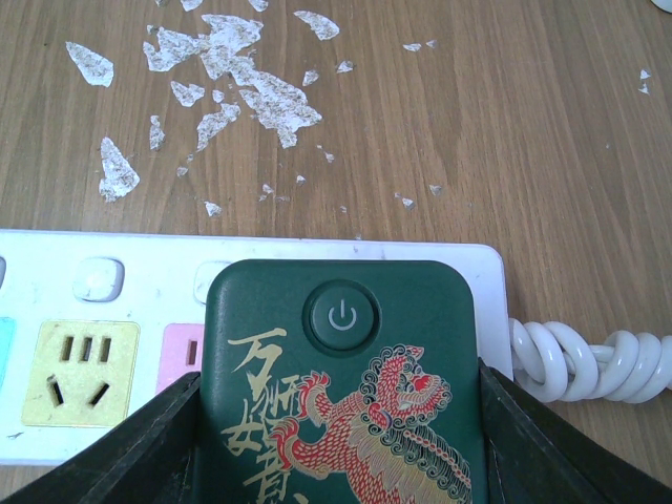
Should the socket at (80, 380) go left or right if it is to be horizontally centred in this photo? right
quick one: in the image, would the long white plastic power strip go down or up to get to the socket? down
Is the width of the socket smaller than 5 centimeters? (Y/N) Y
